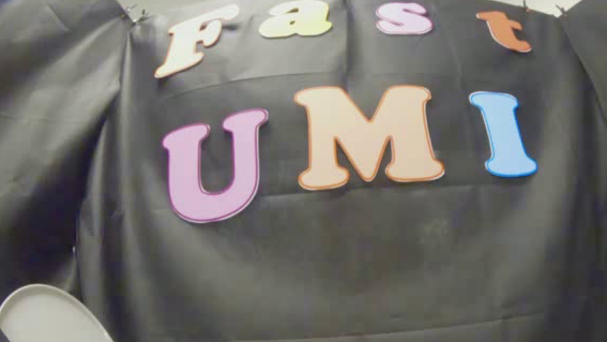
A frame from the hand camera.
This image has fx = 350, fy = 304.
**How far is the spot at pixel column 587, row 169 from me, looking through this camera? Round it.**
I'd say 72 cm.

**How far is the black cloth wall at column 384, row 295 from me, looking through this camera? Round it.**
I'd say 65 cm.

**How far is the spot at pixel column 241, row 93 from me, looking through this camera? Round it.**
I'd say 97 cm.

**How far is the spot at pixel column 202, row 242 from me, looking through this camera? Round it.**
I'd say 76 cm.

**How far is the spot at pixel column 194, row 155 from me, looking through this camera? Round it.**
I'd say 89 cm.

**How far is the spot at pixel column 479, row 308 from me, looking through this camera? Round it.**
I'd say 60 cm.

